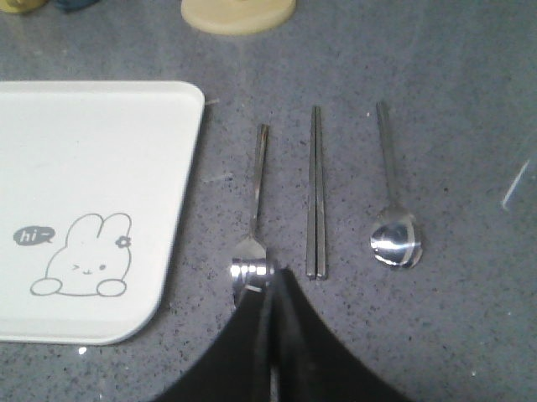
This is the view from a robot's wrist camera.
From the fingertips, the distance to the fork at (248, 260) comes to 18cm.
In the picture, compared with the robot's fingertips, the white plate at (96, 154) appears higher.
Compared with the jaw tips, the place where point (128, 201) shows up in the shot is higher.
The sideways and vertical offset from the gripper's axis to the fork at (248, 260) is 2cm left and 8cm down.
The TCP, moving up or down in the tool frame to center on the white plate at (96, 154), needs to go 3cm down.
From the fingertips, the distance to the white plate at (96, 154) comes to 31cm.
